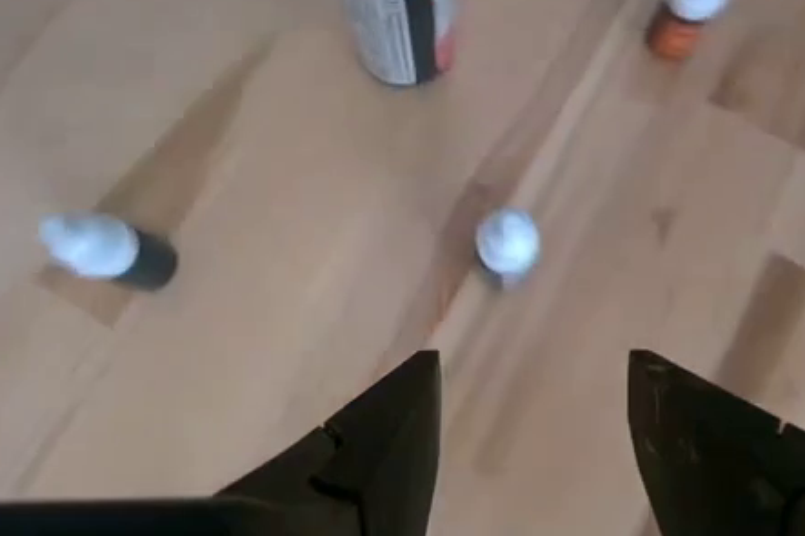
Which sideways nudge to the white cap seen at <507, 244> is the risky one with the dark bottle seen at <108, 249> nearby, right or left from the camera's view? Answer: Left
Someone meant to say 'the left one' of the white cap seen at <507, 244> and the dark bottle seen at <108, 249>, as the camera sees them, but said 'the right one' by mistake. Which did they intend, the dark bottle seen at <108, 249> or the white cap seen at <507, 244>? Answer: The dark bottle
